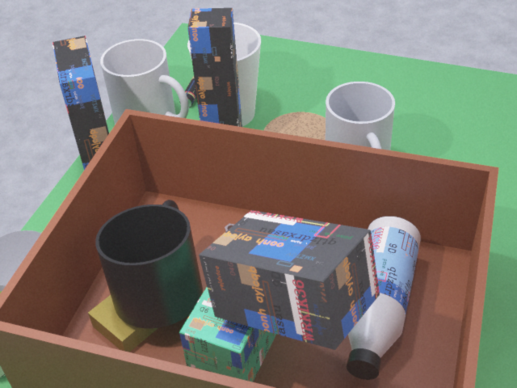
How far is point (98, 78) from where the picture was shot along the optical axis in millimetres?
2664

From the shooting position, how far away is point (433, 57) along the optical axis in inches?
104.52

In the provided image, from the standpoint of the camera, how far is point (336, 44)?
2.743 m

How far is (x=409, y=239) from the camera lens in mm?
759

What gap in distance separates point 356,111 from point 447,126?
0.140 metres

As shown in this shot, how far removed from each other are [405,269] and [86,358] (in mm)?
316

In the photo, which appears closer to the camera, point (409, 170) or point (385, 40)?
point (409, 170)

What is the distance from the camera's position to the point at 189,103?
3.317 feet

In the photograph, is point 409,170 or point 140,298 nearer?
point 140,298

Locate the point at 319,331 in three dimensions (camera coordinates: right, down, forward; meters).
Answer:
(0.048, 0.108, 0.585)

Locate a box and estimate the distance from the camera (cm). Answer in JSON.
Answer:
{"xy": [292, 276], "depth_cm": 57.3}

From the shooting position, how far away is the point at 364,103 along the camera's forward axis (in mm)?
893

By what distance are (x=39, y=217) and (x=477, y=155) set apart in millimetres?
535

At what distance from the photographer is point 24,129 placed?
247.3cm

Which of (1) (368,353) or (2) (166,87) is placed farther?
(2) (166,87)

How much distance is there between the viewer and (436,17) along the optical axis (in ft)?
9.329

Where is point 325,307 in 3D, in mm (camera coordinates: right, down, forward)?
(51, 86, 568)

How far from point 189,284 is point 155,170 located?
0.670 feet
